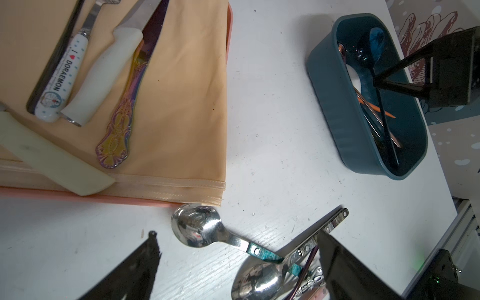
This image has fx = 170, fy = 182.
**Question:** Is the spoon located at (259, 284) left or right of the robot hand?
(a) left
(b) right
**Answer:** (b) right

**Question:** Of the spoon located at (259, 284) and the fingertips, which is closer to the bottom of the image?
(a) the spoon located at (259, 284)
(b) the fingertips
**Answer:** (a) the spoon located at (259, 284)

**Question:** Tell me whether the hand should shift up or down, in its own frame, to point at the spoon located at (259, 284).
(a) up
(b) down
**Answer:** (b) down

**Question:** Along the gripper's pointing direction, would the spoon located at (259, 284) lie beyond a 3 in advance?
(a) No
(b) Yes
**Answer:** (a) No

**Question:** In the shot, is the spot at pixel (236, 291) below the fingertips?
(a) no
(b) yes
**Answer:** (b) yes

